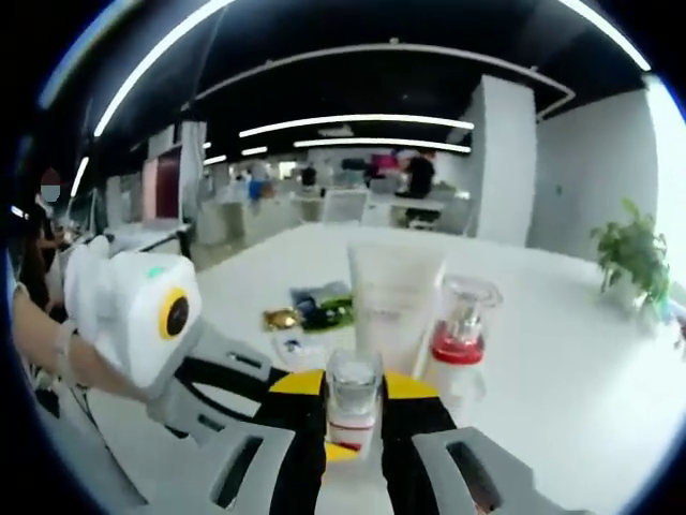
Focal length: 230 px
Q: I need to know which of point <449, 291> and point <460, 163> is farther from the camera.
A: Point <460, 163>.
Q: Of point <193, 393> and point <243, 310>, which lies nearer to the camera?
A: Point <193, 393>.
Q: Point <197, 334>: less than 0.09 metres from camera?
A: Nope.
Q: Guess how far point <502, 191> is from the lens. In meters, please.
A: 2.261 metres.
